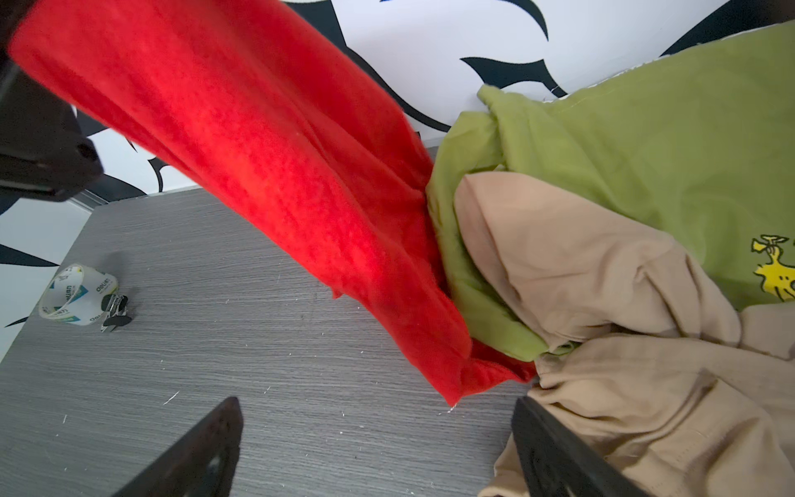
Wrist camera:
wrist cam up-down from the tool axis to the red cloth at <117, 49>	Up: 102 mm
end effector centering move for the green cloth at <672, 143>	Right: 262 mm, up: 56 mm
left/right shift for the red cloth at <117, 49>	Left: 88 mm
the tan-beige cloth at <672, 390> left-right offset from the jaws	Right: 172 mm
the tan-beige cloth at <672, 390> camera distance	162 mm
